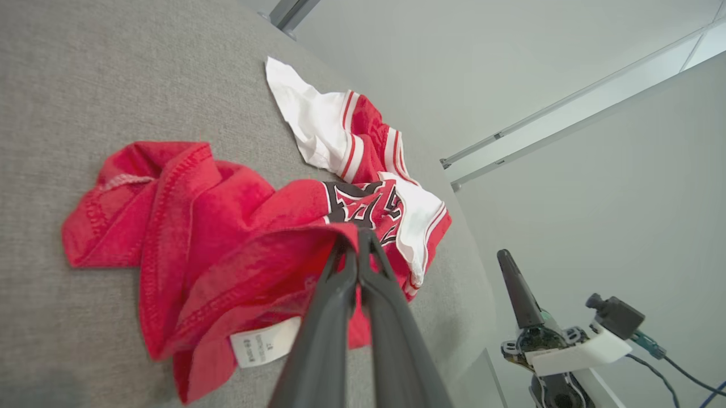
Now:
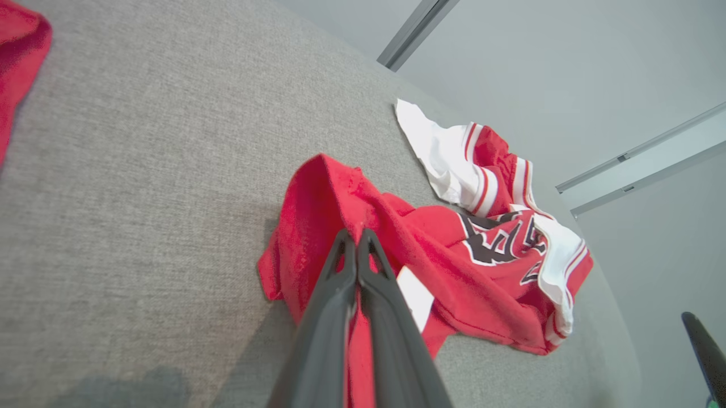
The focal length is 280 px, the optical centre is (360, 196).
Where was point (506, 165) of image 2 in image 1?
[378, 134]
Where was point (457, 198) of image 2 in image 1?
[325, 163]
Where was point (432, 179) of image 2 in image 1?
[300, 143]
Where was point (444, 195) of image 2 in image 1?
[311, 160]
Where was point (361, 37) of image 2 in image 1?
out of view
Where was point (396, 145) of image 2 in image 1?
[262, 107]
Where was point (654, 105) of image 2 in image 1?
[522, 91]
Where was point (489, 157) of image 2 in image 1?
[364, 126]
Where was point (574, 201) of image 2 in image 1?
[457, 173]
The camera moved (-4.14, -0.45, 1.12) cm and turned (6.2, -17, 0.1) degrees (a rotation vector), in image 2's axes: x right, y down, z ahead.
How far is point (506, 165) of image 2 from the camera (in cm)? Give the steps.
Same point in image 1: (378, 134)
Lens distortion: small
Without the rotation = (378, 134) rotated by (-6.2, 17, -0.1) degrees = (464, 162)
Disparity in x = 464 - 506 = -42 px
Pixels from centre = 464 - 360 = 104 px
Depth = (focal length * move right - pixels from centre * move ahead) / disparity = (280 * (-4.14) - 104 * 1.12) / (-42) = (-1159.2 - 116.48) / (-42) = -1275.68 / (-42) = 30.4 cm
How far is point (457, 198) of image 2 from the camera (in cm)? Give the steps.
Same point in image 1: (325, 163)
Lens distortion: small
Without the rotation = (325, 163) rotated by (-6.2, 17, -0.1) degrees = (409, 194)
Disparity in x = 409 - 457 = -48 px
Pixels from centre = 409 - 360 = 49 px
Depth = (focal length * move right - pixels from centre * move ahead) / disparity = (280 * (-4.14) - 49 * 1.12) / (-48) = (-1159.2 - 54.88) / (-48) = -1214.08 / (-48) = 25.3 cm
